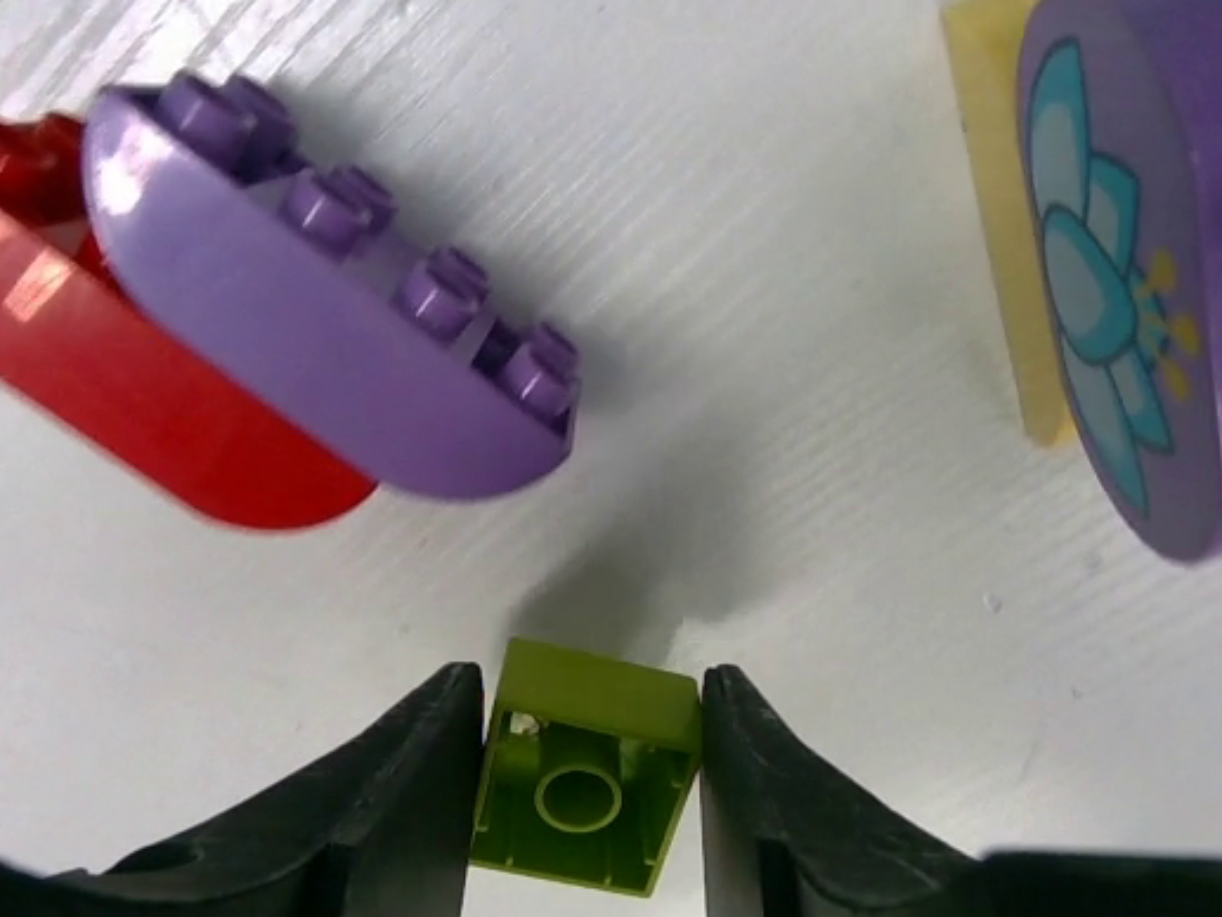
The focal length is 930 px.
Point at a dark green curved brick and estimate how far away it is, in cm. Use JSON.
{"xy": [592, 750], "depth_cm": 13.8}
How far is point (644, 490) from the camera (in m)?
0.151
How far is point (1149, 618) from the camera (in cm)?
16.2
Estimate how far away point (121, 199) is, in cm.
10.0
